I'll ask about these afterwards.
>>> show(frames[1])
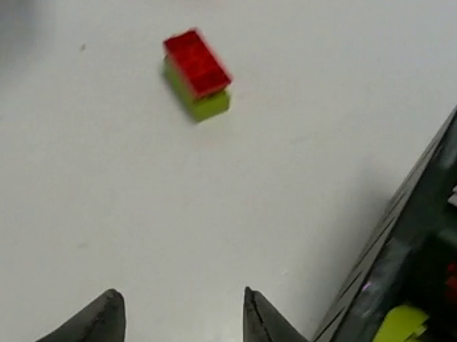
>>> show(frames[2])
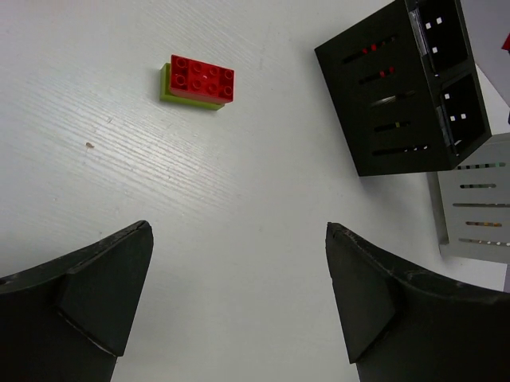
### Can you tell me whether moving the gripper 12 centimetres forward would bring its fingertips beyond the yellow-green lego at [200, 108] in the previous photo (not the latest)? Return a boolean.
false

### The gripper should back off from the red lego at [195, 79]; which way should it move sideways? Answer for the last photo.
right

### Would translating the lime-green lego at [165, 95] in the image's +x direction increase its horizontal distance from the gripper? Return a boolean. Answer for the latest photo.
false

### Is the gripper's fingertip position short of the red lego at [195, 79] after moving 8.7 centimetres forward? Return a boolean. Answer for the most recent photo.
true

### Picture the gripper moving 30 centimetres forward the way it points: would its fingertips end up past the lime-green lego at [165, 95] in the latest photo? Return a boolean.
true

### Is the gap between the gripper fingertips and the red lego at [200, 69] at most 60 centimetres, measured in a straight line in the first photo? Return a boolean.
true

